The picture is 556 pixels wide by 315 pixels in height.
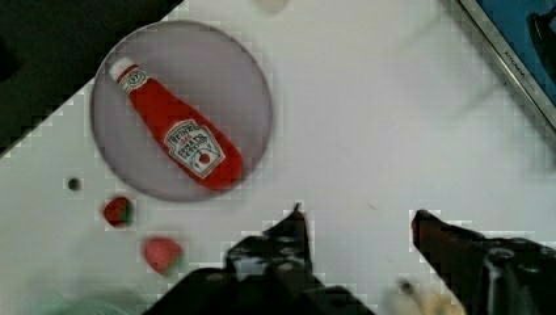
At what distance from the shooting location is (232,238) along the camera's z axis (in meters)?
0.523

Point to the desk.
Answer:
(367,117)
